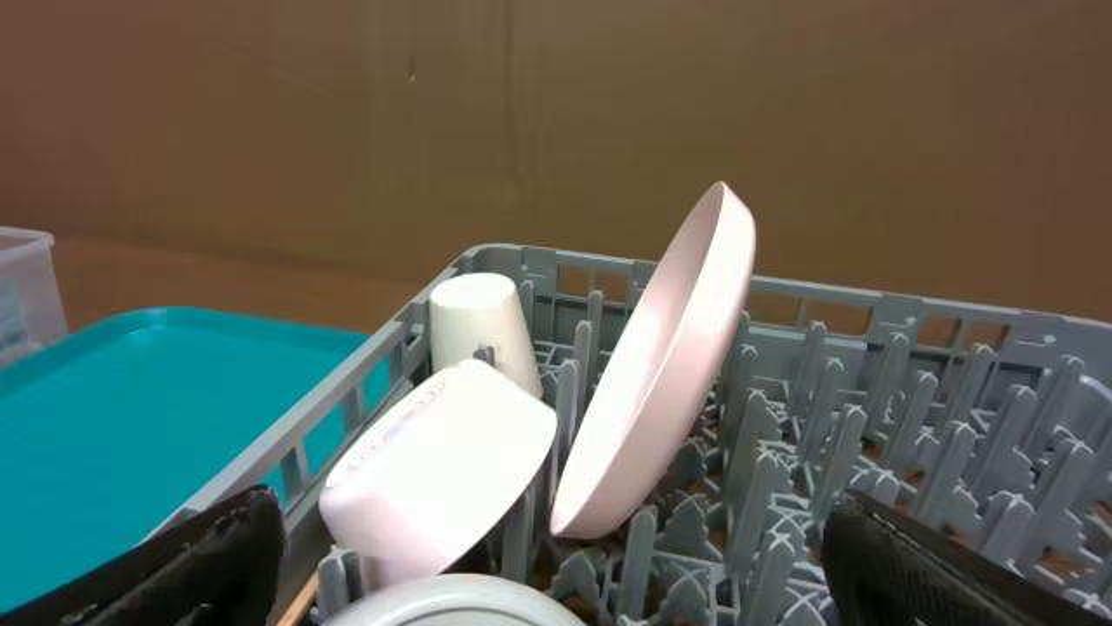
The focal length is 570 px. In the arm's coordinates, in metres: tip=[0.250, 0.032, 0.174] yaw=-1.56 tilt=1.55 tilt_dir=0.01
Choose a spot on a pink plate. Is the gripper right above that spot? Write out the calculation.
Pink plate: at (669, 353)
Where the gripper would land: below the picture
Offset right in the picture: about 0.040 m
Offset up in the picture: about 0.092 m
Picture right, in the arm's axes = (cos(yaw), sin(yaw)) = (cos(-1.56), sin(-1.56)) = (0.011, -1.000)
Picture up, in the arm's axes = (-sin(yaw), cos(yaw)) = (1.000, 0.011)
Move = offset right * picture right + offset up * picture up = 0.040 * (0.011, -1.000) + 0.092 * (1.000, 0.011) = (0.092, -0.039) m
New position = tip + move = (0.250, 0.032) + (0.092, -0.039) = (0.342, -0.007) m
Distance to move = sqrt(0.092^2 + (-0.039)^2) = 0.100 m
Lined up (within 0.02 m)? 0.100 >= 0.02, so no
